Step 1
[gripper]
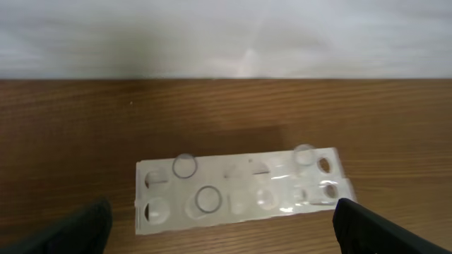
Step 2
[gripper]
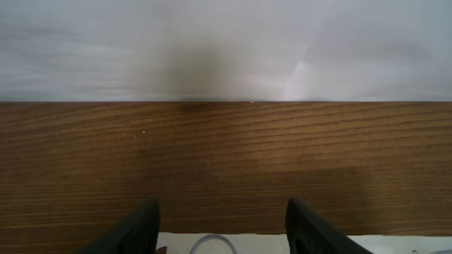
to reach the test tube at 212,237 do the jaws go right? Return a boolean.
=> false
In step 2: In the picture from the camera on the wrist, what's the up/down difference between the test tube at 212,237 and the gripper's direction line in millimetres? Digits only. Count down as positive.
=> +92
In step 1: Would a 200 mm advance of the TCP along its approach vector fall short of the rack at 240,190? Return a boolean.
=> false
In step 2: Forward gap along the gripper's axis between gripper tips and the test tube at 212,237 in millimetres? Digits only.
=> 58
